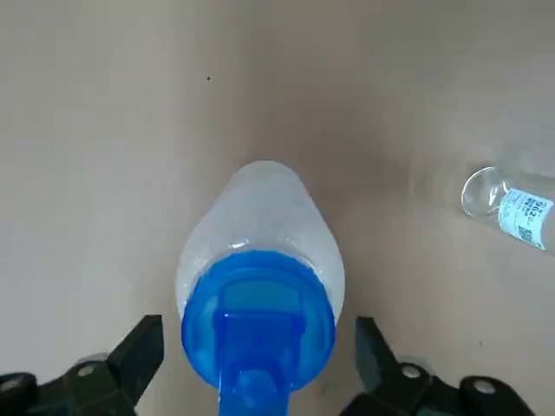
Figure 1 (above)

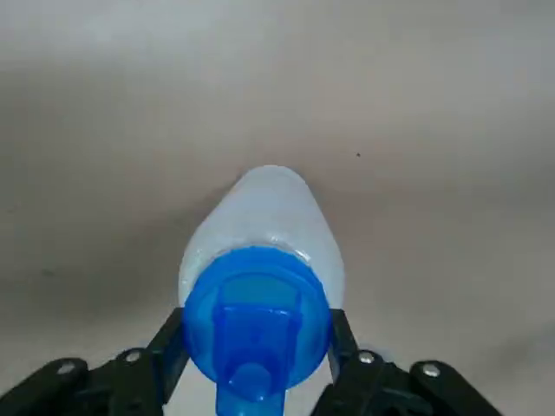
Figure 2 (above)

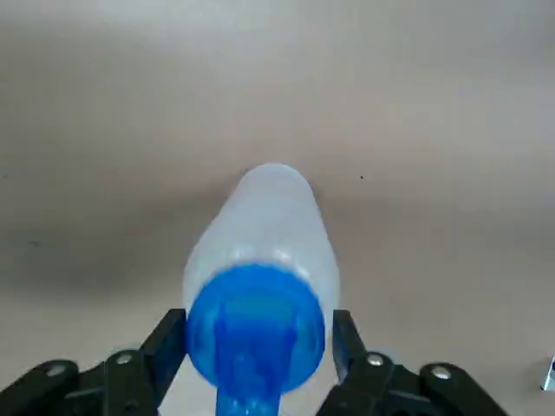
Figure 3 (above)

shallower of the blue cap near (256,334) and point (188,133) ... The blue cap near (256,334).
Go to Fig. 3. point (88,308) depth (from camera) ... 42.2 cm.
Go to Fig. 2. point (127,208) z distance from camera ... 38.1 cm.
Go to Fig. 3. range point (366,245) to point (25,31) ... 41.9 cm.
